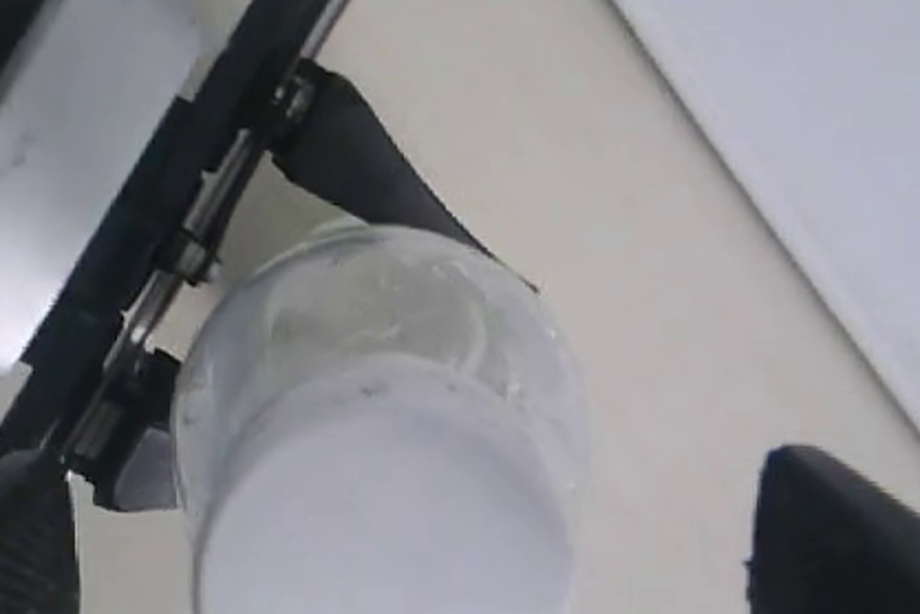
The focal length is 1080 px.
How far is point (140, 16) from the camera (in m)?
0.158
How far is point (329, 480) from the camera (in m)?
0.115
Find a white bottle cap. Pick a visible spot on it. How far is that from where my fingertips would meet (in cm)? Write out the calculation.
Where the fingertips would meet: at (422, 530), depth ≈ 12.0 cm
White bottle cap: at (382, 584), depth ≈ 11.3 cm
Forward = object depth − fingertip depth = 11.3 − 12.0 = -0.7 cm
Right of the fingertips ≈ -0.4 cm
Down from the fingertips ≈ 0.4 cm
Total distance = √(forward² + right² + down²) = √((-0.7)² + (-0.4)² + 0.4²) = 0.9 cm
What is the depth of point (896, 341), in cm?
34.6
